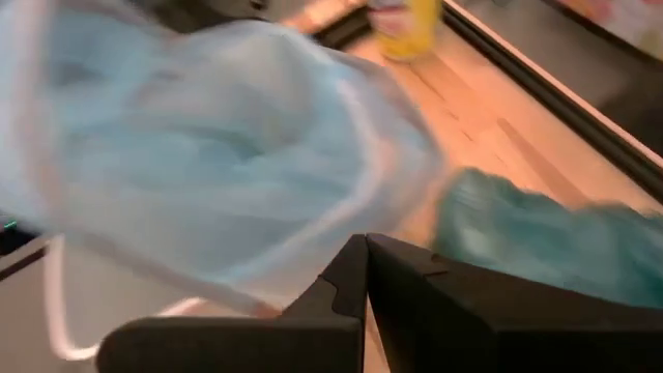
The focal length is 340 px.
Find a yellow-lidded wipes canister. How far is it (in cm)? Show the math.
Location: (404, 19)
Edges: (374, 30), (434, 30)
Apparent span = 434 - 374 = 60 px
Real span ≈ 9.7 cm
Distance = focal length * real span / apparent span = 340 * 9.7 / 60 = 55.0 cm
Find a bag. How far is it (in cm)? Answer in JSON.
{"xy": [585, 250], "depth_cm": 22.0}
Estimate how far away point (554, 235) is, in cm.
23.0
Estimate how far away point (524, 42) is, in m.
1.468
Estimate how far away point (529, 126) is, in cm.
46.1
